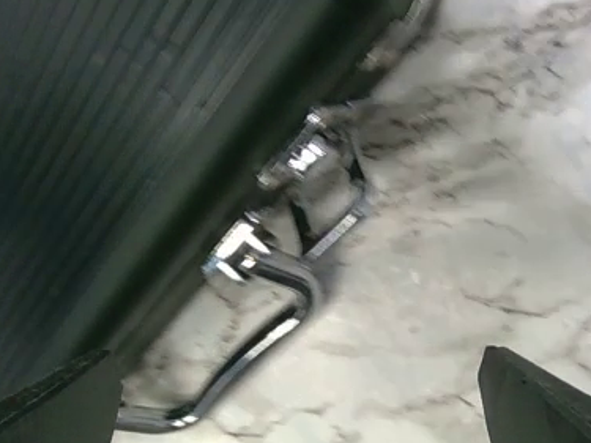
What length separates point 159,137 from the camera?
6.33 inches

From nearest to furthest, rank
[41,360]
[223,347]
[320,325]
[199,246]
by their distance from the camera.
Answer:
[199,246] < [41,360] < [320,325] < [223,347]

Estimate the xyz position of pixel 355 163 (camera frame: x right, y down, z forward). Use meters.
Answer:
(0.019, -0.018, 0.202)

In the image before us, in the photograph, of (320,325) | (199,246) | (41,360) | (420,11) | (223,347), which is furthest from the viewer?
(223,347)

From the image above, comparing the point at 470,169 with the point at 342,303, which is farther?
the point at 342,303

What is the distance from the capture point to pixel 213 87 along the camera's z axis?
15.1 cm

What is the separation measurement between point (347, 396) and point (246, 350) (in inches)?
1.68

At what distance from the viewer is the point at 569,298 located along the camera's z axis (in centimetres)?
18.8

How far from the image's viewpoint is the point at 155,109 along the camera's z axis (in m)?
0.159

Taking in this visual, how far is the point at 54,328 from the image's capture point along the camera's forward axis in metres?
0.197

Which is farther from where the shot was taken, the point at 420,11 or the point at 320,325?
the point at 320,325

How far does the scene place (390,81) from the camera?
0.197 metres

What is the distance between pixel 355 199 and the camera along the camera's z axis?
21.0 centimetres

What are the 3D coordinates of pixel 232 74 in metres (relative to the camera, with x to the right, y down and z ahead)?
(-0.014, -0.033, 0.148)

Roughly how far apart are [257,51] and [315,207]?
83mm

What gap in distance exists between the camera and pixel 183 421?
256 mm

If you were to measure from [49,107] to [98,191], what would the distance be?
2.6 centimetres

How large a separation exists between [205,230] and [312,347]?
3.16 inches

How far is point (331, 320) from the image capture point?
226 mm

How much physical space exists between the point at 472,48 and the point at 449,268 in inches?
2.70

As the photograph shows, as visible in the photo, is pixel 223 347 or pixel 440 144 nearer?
pixel 440 144

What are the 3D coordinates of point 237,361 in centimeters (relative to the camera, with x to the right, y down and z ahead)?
(-2.3, 5.5, 23.9)

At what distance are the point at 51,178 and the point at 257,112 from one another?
7.0cm
